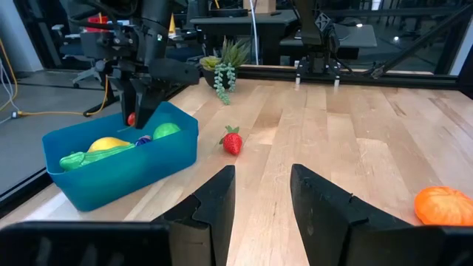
Q: What lateral direction in this image must the red strawberry located at column 232, row 141 travel to become aligned with the gripper?
A: right
Q: Against the red strawberry located at column 232, row 141, is the blue tupperware positioned right or left in this shot?
A: left
Q: Relative to the red strawberry located at column 232, row 141, where is the green toy vegetable located at column 79, row 159 along the camera's left/right, up/down and forward/back axes? Give it in inches.
A: 7.3 left, 0.8 down, 3.4 back
Q: Down or up in the image: which way moves the gripper away from the blue tupperware?
A: up
